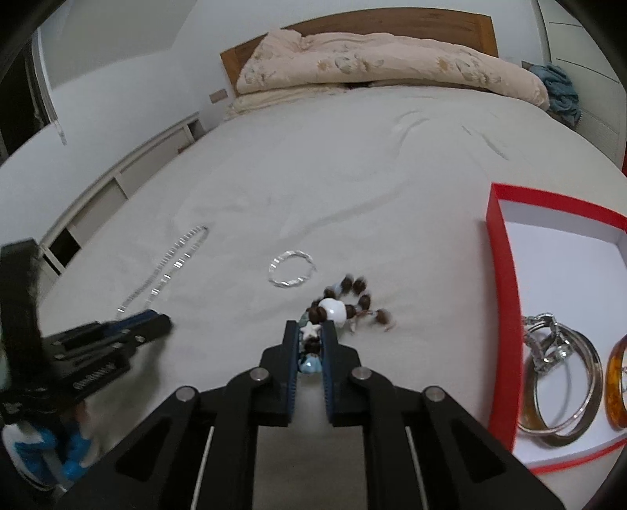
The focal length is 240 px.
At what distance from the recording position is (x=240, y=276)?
0.674ft

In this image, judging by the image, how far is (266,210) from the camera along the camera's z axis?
0.27 m

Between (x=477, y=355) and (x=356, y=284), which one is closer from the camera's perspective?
(x=477, y=355)

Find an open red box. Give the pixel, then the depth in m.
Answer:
(500, 275), 0.121 m

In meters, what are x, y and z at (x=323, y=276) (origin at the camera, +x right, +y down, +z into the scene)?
(0.010, 0.009, 0.181)

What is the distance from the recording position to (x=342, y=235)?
208 mm

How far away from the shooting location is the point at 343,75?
84.7cm

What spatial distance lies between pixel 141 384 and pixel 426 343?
0.725 feet

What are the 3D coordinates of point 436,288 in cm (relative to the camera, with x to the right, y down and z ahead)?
(8.6, 1.7, 14.7)

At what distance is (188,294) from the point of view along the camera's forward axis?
0.686 ft

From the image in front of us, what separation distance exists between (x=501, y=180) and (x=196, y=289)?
359 mm

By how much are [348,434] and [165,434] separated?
0.301ft

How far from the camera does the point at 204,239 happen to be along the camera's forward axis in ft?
0.88

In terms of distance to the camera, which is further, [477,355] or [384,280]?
[384,280]

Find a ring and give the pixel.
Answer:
(549,341)

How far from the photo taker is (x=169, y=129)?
1355mm

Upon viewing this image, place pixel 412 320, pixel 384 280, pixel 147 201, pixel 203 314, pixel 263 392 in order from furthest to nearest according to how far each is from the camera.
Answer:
1. pixel 147 201
2. pixel 203 314
3. pixel 384 280
4. pixel 412 320
5. pixel 263 392

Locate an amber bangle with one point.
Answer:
[617, 385]

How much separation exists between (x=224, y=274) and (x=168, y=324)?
0.232 ft

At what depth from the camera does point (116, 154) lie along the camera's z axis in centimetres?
100.3
